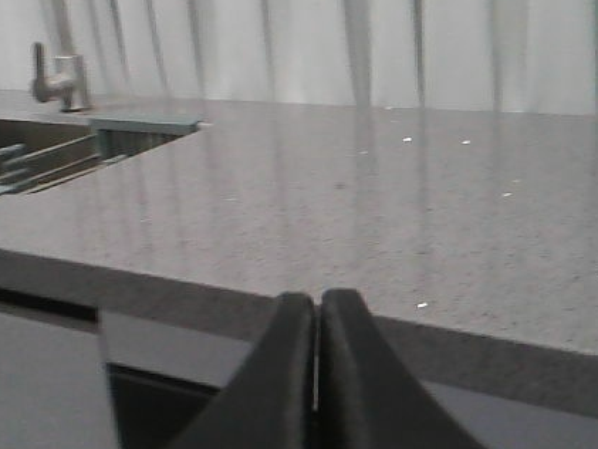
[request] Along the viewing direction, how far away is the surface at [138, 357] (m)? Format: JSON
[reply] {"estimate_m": 0.596}
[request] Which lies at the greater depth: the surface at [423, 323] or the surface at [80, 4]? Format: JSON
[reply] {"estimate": "surface at [80, 4]"}
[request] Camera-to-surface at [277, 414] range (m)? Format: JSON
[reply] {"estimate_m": 0.081}
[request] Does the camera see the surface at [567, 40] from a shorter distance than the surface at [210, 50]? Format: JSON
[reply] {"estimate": true}
